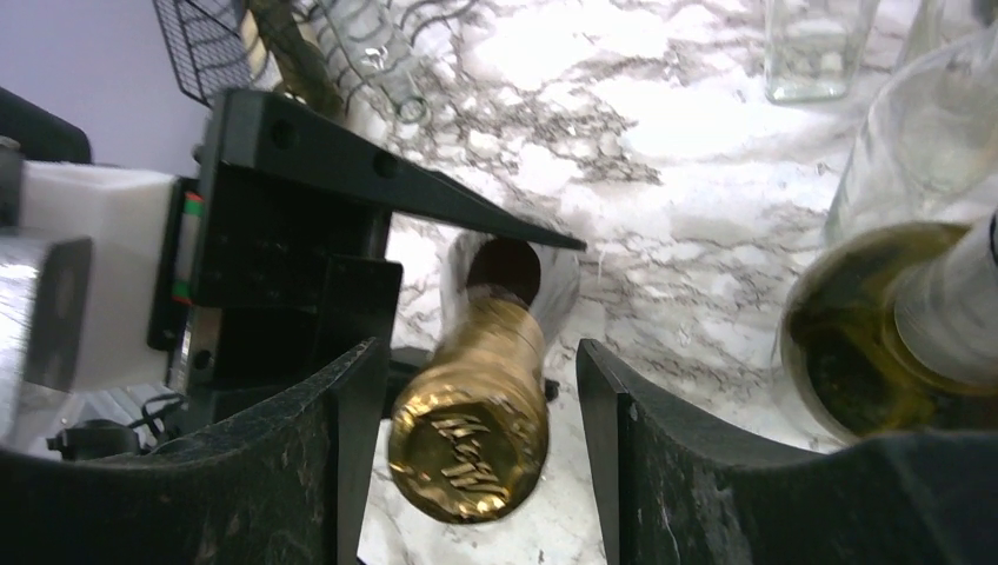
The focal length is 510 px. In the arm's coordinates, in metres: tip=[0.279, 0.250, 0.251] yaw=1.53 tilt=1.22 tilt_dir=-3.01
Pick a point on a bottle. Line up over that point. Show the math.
Bottle: pixel (468, 412)
Spot straight below the gripper: (641, 405)
Gap right in the picture: about 0.023 m (measured in the arm's xy plane; from this camera angle, the point appears left of the landing spot)
Gap up in the picture: about -0.021 m
Picture right, in the arm's axes = (cos(yaw), sin(yaw)) = (cos(1.53), sin(1.53)) = (0.041, 0.999)
Picture up, in the arm's axes = (-sin(yaw), cos(yaw)) = (-0.999, 0.041)
Move = gap right * picture right + gap up * picture up = 0.023 * (0.041, 0.999) + (-0.021) * (-0.999, 0.041) = (0.022, 0.022) m
Goal = tip + move = (0.279, 0.250) + (0.022, 0.022) = (0.301, 0.272) m
Length of the move = sqrt(0.022^2 + 0.022^2) = 0.031 m
Already lined up (within 0.02 m)? 0.031 >= 0.02, so no
